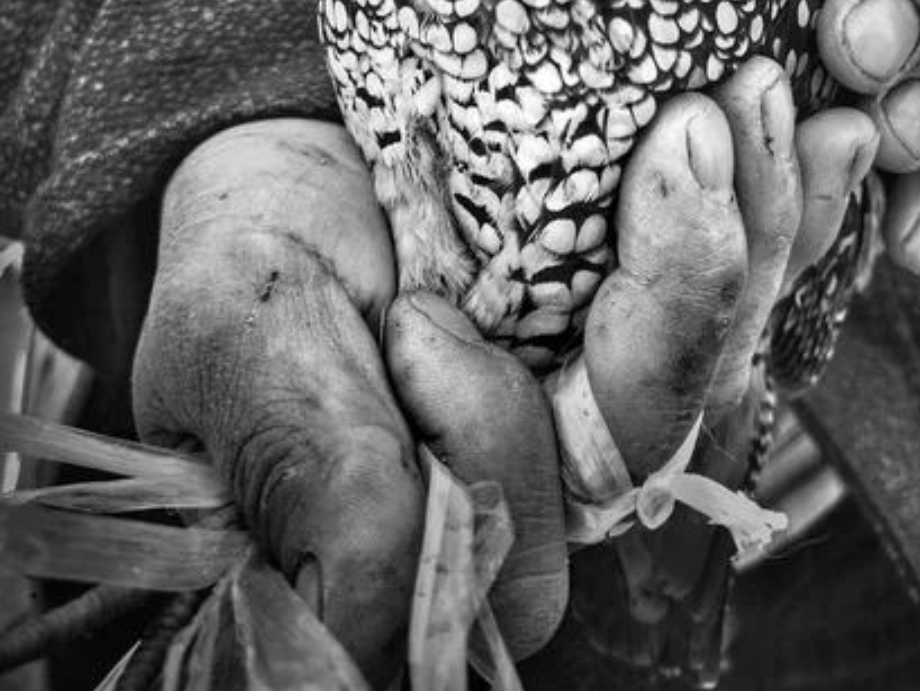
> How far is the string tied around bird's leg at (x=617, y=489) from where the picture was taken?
0.364 m.
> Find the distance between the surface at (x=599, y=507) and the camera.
0.368 m.
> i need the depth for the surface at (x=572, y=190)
0.356 m.
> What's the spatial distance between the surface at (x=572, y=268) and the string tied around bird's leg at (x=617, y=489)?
0.039 m.
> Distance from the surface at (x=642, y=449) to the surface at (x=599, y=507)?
0.016 m.
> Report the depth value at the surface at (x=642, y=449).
0.359 m.
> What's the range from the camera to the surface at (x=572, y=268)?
0.364 m.
